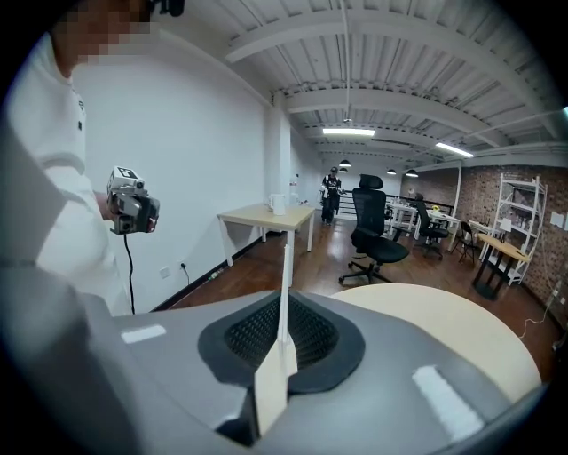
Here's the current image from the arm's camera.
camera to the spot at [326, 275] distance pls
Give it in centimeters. approximately 162.8 centimeters
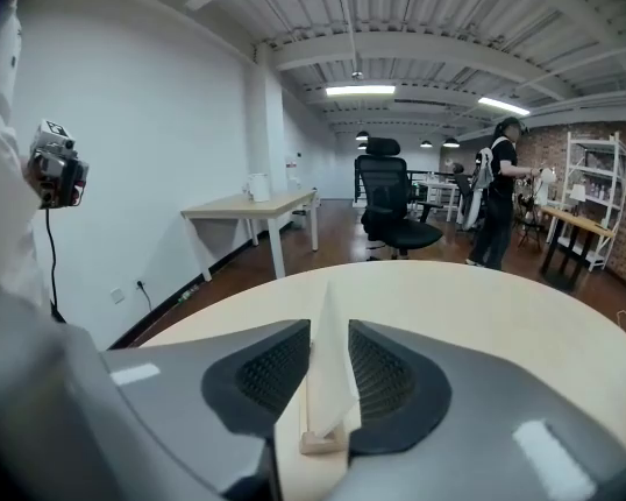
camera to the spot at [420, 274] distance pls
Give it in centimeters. approximately 38.4 centimeters
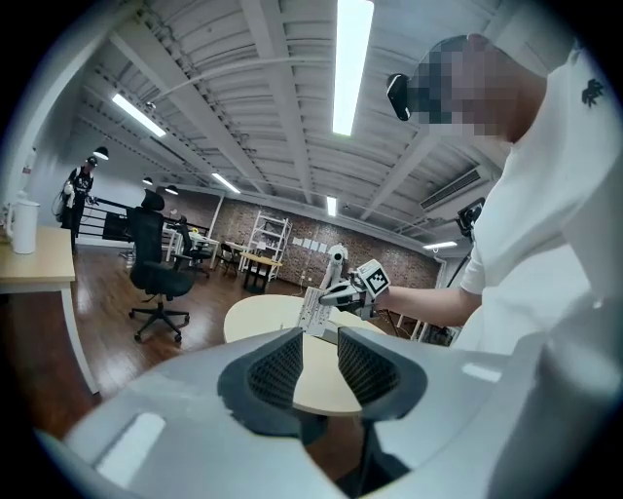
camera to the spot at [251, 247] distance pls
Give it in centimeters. approximately 454.2 centimeters
